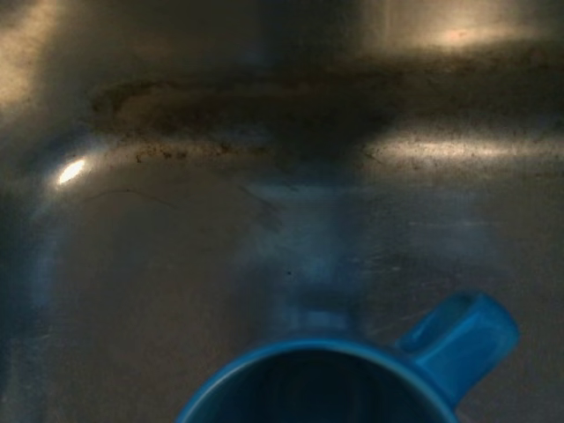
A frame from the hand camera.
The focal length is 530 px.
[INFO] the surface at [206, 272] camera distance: 155 millimetres.
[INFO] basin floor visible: Yes.
